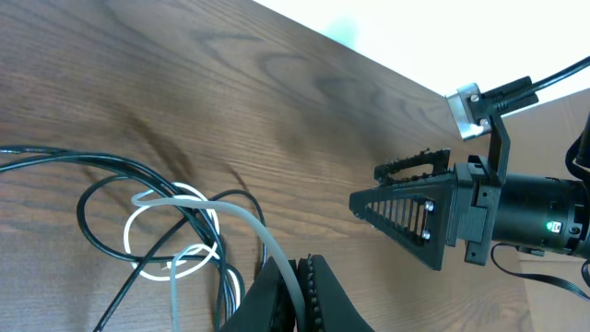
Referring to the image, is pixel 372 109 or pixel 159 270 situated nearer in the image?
pixel 159 270

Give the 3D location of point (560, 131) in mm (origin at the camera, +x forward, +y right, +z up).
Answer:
(775, 690, 92)

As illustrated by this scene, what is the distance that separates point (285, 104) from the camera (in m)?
0.44

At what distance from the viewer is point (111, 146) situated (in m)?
0.30

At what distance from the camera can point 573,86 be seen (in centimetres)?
73.8

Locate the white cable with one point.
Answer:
[224,207]

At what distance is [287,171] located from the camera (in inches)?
16.48

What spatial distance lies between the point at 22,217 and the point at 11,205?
13 mm

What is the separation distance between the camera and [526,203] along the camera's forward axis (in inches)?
8.39

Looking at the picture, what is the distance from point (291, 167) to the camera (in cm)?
42.5

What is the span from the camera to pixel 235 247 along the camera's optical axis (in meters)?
0.35

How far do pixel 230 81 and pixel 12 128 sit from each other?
0.741ft

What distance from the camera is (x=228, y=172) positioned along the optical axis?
1.200 ft

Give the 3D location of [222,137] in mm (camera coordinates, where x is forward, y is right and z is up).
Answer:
(372, -92, 36)

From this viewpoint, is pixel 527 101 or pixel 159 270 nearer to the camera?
pixel 527 101

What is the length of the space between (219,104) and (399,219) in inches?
10.26

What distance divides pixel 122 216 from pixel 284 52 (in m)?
0.33

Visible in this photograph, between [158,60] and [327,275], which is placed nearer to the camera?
[327,275]
